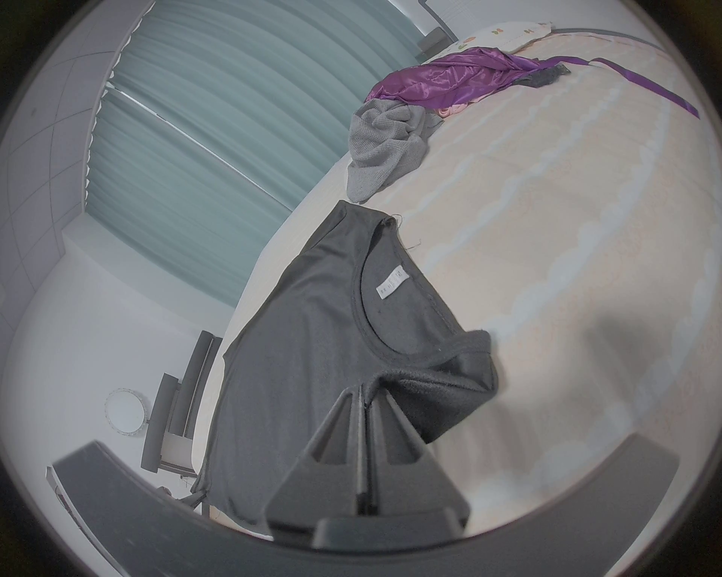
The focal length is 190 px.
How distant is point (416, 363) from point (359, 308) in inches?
3.48

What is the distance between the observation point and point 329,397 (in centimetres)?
15.7

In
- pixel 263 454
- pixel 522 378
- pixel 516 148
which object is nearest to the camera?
pixel 522 378

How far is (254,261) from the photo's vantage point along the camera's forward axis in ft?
6.19

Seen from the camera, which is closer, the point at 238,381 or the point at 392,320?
the point at 392,320

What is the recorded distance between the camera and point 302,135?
3.768 feet

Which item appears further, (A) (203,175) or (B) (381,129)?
(A) (203,175)

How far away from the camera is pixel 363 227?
25.8 cm

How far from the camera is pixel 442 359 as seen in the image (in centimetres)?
10.0

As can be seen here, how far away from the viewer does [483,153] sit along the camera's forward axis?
0.17 metres

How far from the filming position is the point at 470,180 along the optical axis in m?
0.17

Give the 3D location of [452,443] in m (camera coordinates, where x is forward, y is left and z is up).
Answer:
(0.082, -0.050, -0.083)

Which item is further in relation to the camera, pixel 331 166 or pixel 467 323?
pixel 331 166

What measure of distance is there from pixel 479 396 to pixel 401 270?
119 millimetres

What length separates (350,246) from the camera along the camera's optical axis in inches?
10.32

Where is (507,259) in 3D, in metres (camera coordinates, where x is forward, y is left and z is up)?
(0.109, -0.097, 0.020)

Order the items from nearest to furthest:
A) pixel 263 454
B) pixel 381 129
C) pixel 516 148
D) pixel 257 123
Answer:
pixel 516 148
pixel 263 454
pixel 381 129
pixel 257 123

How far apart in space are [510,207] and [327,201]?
52.1 cm

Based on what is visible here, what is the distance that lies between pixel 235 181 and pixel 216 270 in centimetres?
111.1

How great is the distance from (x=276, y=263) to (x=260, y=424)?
0.55 meters

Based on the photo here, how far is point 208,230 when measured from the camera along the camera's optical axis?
156.9 cm

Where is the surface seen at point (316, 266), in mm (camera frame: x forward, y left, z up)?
(317, 72, 36)

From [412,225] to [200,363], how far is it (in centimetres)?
248.9
